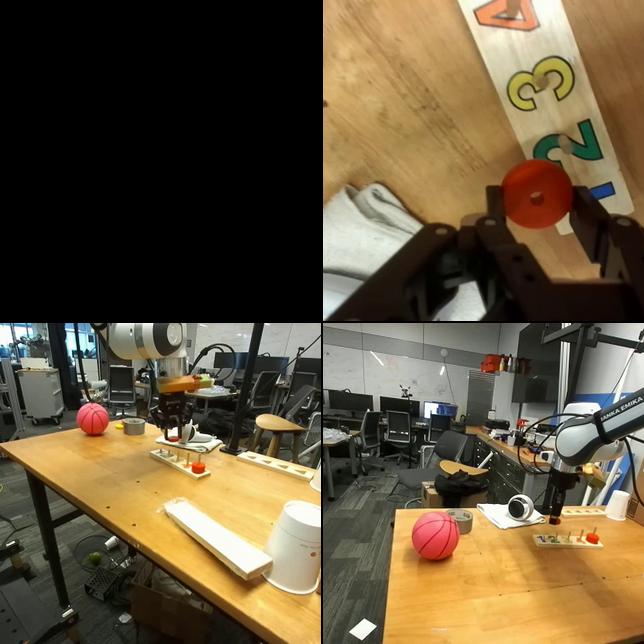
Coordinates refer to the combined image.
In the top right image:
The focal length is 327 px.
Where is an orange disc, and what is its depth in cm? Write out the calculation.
Position in the image: (524, 193)
Edge pixels: (537, 160), (537, 229)
Span in pixels = 229 - 160 = 69 px
Actual span: about 3.5 cm
Depth = focal length * actual span / span in pixels = 327 * 3.5 / 69 = 16.6 cm
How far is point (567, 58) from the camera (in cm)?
20.3
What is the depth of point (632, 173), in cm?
22.4
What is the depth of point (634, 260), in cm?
9.6
